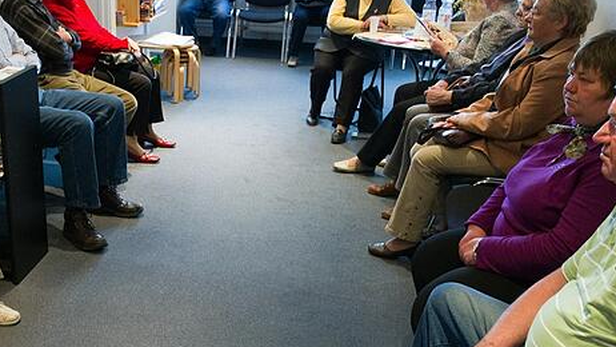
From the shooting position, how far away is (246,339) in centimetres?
234

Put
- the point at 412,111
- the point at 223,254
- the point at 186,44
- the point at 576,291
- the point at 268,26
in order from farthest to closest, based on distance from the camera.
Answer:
the point at 268,26 → the point at 186,44 → the point at 412,111 → the point at 223,254 → the point at 576,291

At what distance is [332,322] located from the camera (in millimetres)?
2506

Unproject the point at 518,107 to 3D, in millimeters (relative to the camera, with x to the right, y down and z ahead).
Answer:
(797, -250, 2735)

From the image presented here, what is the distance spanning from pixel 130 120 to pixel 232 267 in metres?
1.25

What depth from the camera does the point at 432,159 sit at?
112 inches

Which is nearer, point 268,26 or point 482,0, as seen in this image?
point 482,0

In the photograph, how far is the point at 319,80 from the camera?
15.9 feet

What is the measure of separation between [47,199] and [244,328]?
1.45 m

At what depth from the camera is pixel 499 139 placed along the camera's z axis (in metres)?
2.79

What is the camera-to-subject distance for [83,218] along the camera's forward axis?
287 centimetres

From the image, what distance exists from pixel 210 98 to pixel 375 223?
245cm

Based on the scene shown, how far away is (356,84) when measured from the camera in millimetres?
4616

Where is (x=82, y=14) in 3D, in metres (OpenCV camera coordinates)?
(-1.26, -0.89, 3.75)

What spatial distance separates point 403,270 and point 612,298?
170cm

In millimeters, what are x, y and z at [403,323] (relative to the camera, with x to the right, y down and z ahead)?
(348, 553, 2539)

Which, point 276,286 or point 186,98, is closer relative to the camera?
point 276,286

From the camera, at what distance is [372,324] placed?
251 centimetres

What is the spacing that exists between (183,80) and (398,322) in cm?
319

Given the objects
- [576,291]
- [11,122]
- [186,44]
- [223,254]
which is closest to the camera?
[576,291]

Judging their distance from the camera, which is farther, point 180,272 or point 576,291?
point 180,272

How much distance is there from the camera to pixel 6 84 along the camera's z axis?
7.51ft

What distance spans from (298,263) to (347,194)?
0.89 meters
